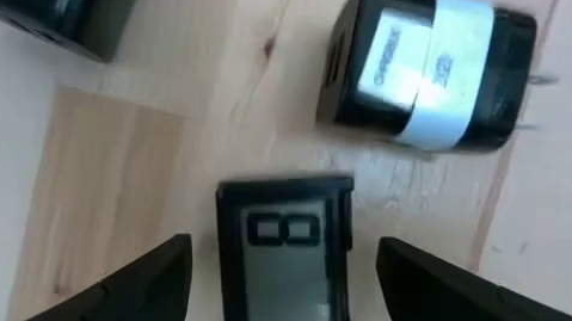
**Question:** Is the black charger block @ (67,5) positioned to the left or right of the gripper in this frame?
**Answer:** My answer: left.

**Question:** Give the vertical distance between the gripper's pointing direction and the black charger block @ (67,5) in the hand-mounted camera view. Round it.
**Answer:** Move 0.06 m up.

